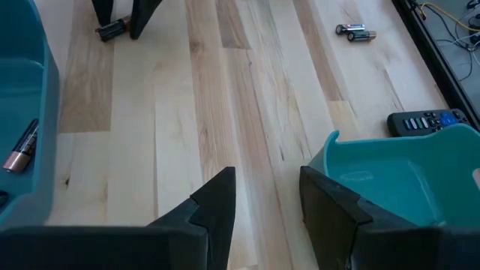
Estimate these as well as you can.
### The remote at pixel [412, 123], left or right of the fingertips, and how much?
right by 8.5 in

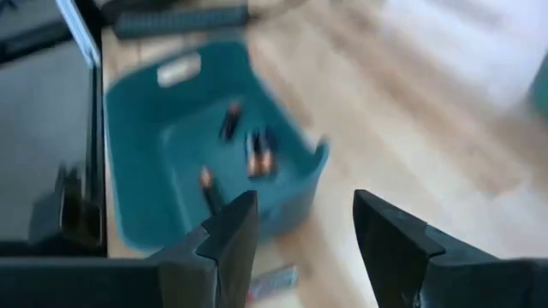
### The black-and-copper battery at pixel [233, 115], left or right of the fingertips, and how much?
left by 2.4 in

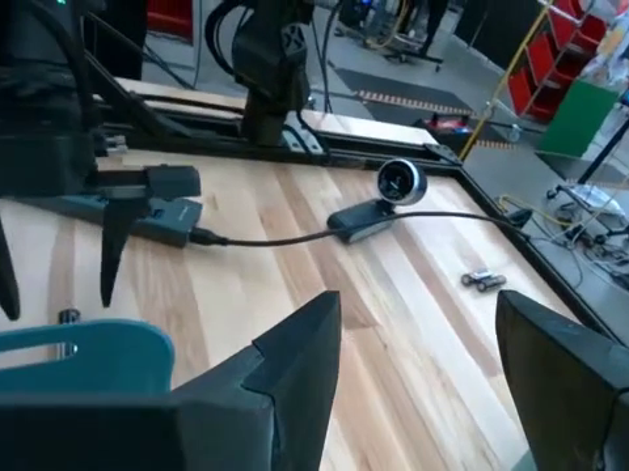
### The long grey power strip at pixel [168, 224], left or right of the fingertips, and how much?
left by 8.3 in

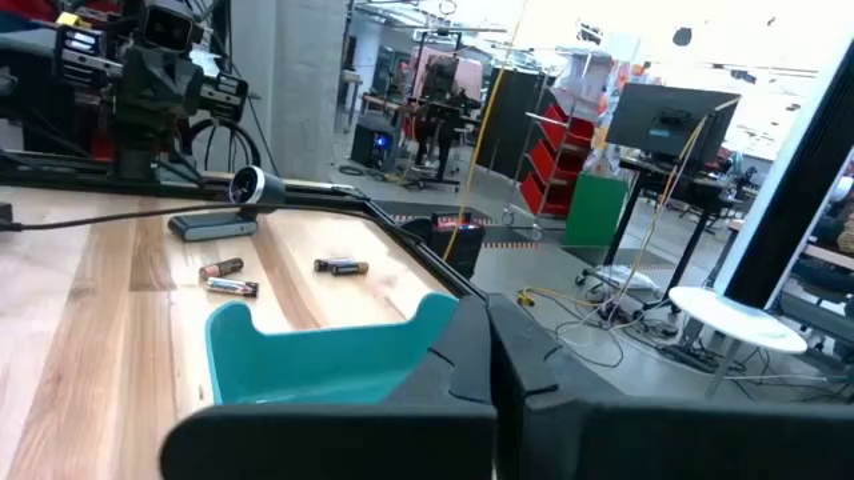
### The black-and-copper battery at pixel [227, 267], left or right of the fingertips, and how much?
left by 9.6 in

